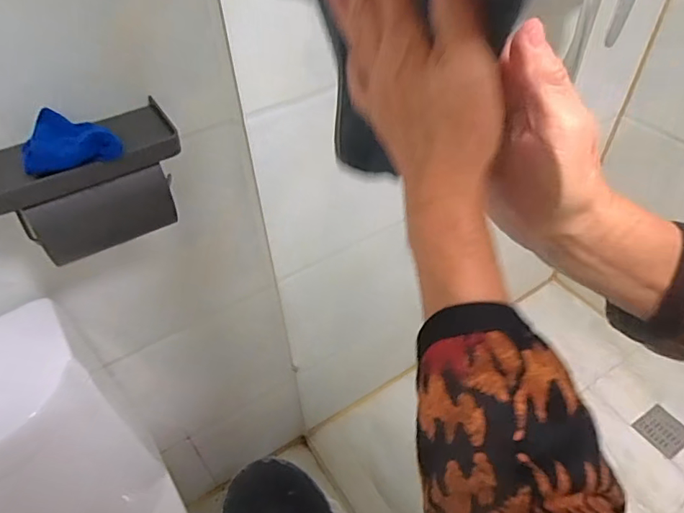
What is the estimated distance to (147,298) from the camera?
677mm

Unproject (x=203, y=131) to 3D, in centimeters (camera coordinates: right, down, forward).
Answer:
(-16.2, -14.6, 58.0)

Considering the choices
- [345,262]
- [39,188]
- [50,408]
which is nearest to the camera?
[39,188]

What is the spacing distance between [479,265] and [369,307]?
72.1cm

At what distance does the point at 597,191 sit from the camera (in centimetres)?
24.0

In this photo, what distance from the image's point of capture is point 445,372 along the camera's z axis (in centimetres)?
21.7

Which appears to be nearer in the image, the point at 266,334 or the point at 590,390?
the point at 266,334

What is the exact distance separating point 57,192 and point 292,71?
0.30 meters

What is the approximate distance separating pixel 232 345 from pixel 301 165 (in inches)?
13.57

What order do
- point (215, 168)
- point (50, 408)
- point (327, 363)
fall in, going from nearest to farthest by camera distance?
point (50, 408) < point (215, 168) < point (327, 363)

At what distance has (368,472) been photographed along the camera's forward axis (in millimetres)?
1148

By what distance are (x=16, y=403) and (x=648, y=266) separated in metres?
0.57

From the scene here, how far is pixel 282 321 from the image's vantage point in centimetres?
88.6

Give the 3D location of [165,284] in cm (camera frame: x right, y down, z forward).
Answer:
(-24.3, 3.8, 68.7)

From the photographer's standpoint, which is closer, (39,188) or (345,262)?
(39,188)

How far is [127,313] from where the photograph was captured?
0.67 metres

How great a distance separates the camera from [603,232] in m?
0.25

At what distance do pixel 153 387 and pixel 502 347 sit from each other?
2.374 feet

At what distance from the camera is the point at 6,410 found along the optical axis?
50.3cm

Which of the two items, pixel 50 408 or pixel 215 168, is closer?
pixel 50 408

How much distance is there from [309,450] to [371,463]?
14.7 centimetres

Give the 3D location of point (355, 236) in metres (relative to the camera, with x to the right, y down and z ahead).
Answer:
(0.023, -0.034, 0.848)

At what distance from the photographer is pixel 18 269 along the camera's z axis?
54.8 centimetres
